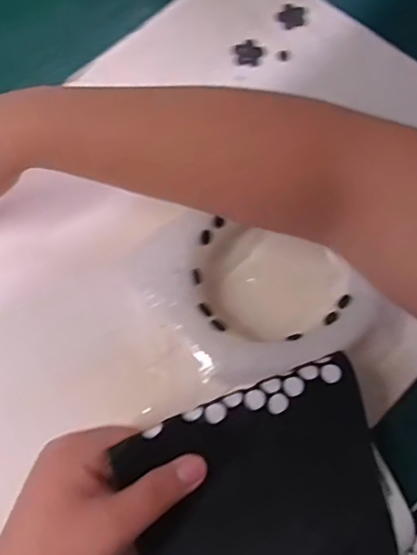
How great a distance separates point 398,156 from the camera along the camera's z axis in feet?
0.924

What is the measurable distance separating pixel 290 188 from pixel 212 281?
99 millimetres

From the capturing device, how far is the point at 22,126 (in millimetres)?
351

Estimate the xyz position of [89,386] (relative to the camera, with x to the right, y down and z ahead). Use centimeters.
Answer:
(-7.5, 6.9, 37.5)

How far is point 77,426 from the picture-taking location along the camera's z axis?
1.215ft

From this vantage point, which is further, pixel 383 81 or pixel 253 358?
pixel 383 81

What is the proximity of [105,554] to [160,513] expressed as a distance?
3.0cm

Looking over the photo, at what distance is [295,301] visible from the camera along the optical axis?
366 millimetres

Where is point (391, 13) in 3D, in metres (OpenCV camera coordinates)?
(0.156, -0.225, 0.477)

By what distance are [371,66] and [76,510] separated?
1.178 ft

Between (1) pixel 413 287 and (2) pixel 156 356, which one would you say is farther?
(2) pixel 156 356

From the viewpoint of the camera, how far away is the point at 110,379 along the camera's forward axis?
14.71 inches

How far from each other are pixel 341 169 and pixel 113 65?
10.53 inches

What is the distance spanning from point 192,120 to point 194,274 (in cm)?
9.5

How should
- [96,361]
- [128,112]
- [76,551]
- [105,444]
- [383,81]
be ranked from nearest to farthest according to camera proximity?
1. [76,551]
2. [105,444]
3. [128,112]
4. [96,361]
5. [383,81]

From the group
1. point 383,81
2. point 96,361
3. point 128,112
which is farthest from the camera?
point 383,81

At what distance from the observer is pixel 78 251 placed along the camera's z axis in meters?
0.405

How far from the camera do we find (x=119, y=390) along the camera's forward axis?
0.371 m

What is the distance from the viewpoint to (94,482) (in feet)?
0.941

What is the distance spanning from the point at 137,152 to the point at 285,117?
3.79 inches

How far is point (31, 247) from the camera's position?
41.7cm

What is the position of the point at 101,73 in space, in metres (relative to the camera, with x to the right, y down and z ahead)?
(-0.088, -0.168, 0.474)

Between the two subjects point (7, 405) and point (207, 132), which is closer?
point (207, 132)
